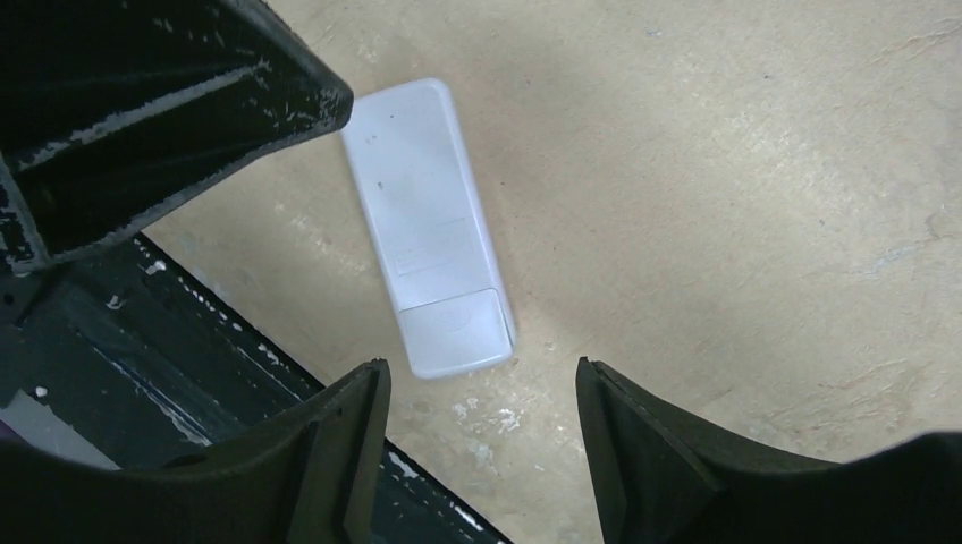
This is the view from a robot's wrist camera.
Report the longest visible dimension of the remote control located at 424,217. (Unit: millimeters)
I make the remote control located at 424,217 about 133 mm.
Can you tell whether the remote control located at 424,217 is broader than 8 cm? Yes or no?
no
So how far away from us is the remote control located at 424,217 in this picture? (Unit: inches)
I'd say 8.9 in.
